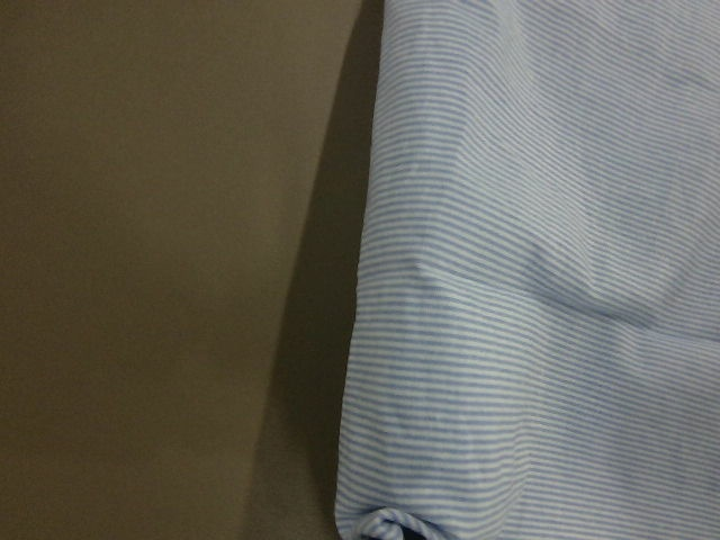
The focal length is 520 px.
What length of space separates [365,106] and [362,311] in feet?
0.252

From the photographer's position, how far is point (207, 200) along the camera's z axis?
0.178 meters

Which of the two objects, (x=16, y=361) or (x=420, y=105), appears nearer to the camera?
(x=16, y=361)

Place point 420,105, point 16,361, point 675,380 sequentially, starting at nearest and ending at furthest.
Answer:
1. point 16,361
2. point 420,105
3. point 675,380

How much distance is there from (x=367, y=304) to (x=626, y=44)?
16.8 centimetres

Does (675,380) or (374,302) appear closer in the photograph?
(374,302)

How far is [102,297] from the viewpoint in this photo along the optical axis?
168mm

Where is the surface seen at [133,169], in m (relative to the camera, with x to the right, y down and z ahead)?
(-0.075, -0.034, 0.172)

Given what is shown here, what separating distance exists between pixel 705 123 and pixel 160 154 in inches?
9.41

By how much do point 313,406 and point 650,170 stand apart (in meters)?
0.178

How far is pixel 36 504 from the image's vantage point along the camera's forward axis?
162mm

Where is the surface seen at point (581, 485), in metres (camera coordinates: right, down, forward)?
(0.086, 0.083, 0.203)

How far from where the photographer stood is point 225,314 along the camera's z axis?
0.588ft

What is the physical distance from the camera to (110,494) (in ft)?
0.550

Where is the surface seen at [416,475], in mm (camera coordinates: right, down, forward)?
(17, 62, 161)

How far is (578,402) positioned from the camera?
8.15 inches

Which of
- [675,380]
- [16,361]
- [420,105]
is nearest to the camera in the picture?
[16,361]

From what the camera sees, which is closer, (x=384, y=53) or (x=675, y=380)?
(x=384, y=53)

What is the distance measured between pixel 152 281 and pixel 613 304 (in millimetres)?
176

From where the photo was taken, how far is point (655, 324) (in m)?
0.222

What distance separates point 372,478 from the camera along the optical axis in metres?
0.163

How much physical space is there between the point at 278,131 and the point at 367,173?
0.118ft

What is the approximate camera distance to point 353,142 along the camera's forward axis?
19.4 centimetres
